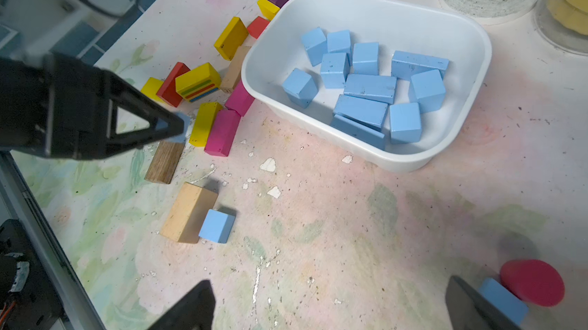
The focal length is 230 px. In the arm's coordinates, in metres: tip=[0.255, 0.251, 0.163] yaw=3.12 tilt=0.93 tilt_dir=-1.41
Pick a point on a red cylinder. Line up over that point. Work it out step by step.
Red cylinder: at (530, 278)
Spot straight below the gripper: (361, 280)
Offset right in the image: about 0.129 m
Offset up in the image: about 0.004 m
Image right, in the arm's axes = (cos(yaw), sin(yaw)) = (cos(3.12), sin(3.12)) = (-1.000, 0.022)
Image up, in the arm's axes = (-sin(yaw), cos(yaw)) = (-0.022, -1.000)
Move = offset right * image right + offset up * image up = 0.129 * (-1.000, 0.022) + 0.004 * (-0.022, -1.000) = (-0.129, -0.001) m
New position = tip + move = (0.255, 0.251) + (-0.129, -0.001) = (0.126, 0.250) m
Length of the move = sqrt((-0.129)^2 + (-0.001)^2) = 0.129 m
Lined up to begin with (within 0.02 m)? 0.129 >= 0.02, so no
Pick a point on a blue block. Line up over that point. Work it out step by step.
Blue block: at (507, 303)
Spot straight below the gripper: (361, 280)
Offset right in the image: about 0.115 m
Offset up in the image: about -0.013 m
Image right, in the arm's axes = (cos(yaw), sin(yaw)) = (cos(3.12), sin(3.12)) = (-1.000, 0.022)
Image up, in the arm's axes = (-sin(yaw), cos(yaw)) = (-0.022, -1.000)
Move = offset right * image right + offset up * image up = 0.115 * (-1.000, 0.022) + (-0.013) * (-0.022, -1.000) = (-0.115, 0.016) m
New position = tip + move = (0.255, 0.251) + (-0.115, 0.016) = (0.140, 0.267) m
Length of the move = sqrt((-0.115)^2 + 0.016^2) = 0.116 m
Lined up to begin with (within 0.02 m)? 0.116 >= 0.02, so no
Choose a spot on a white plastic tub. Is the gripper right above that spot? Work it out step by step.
White plastic tub: at (407, 27)
Spot straight below the gripper: (361, 280)
Offset right in the image: about 0.073 m
Offset up in the image: about 0.251 m
Image right, in the arm's axes = (cos(yaw), sin(yaw)) = (cos(3.12), sin(3.12)) = (-1.000, 0.022)
Image up, in the arm's axes = (-sin(yaw), cos(yaw)) = (-0.022, -1.000)
Move = offset right * image right + offset up * image up = 0.073 * (-1.000, 0.022) + 0.251 * (-0.022, -1.000) = (-0.079, -0.249) m
New position = tip + move = (0.255, 0.251) + (-0.079, -0.249) = (0.176, 0.002) m
Length of the move = sqrt((-0.079)^2 + (-0.249)^2) = 0.261 m
Lined up (within 0.02 m)? 0.261 >= 0.02, so no
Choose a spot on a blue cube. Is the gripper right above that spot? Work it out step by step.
Blue cube: at (426, 87)
Spot straight below the gripper: (361, 280)
Offset right in the image: about 0.082 m
Offset up in the image: about 0.175 m
Image right, in the arm's axes = (cos(yaw), sin(yaw)) = (cos(3.12), sin(3.12)) = (-1.000, 0.022)
Image up, in the arm's axes = (-sin(yaw), cos(yaw)) = (-0.022, -1.000)
Move = offset right * image right + offset up * image up = 0.082 * (-1.000, 0.022) + 0.175 * (-0.022, -1.000) = (-0.086, -0.173) m
New position = tip + move = (0.255, 0.251) + (-0.086, -0.173) = (0.169, 0.078) m
Length of the move = sqrt((-0.086)^2 + (-0.173)^2) = 0.193 m
Lined up (within 0.02 m)? 0.193 >= 0.02, so no
